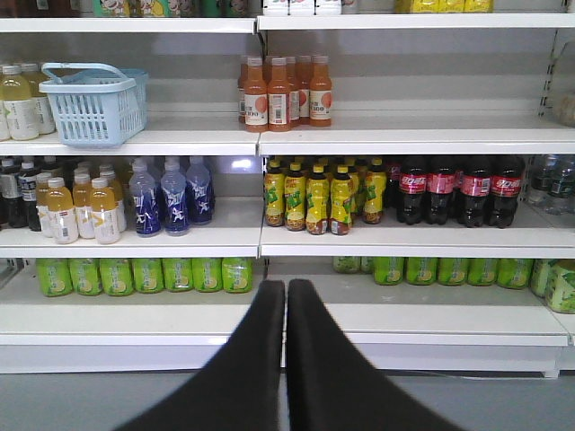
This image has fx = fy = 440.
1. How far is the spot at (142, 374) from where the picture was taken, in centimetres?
136.8 centimetres or so.
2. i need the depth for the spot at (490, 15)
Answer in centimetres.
About 100.5 centimetres from the camera.
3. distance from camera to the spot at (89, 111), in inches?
I'd estimate 42.3 inches.
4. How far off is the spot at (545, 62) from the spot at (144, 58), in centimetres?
Approximately 121.5 centimetres.
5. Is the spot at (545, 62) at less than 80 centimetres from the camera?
no
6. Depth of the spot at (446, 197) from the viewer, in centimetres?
I'd estimate 116.9 centimetres.
